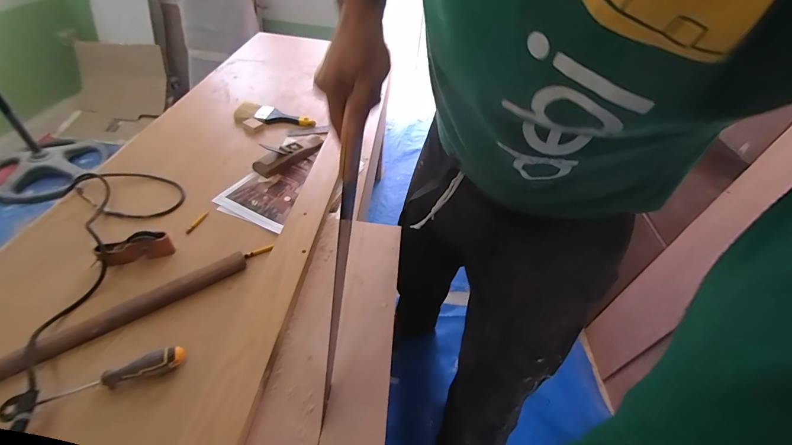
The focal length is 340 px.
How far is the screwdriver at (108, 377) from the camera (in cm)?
45.0
